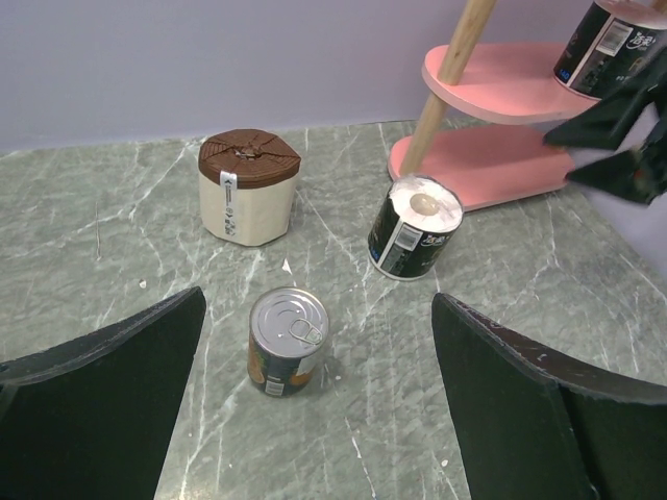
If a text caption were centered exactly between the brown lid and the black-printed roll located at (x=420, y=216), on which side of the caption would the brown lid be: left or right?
left
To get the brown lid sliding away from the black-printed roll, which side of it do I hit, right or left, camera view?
right
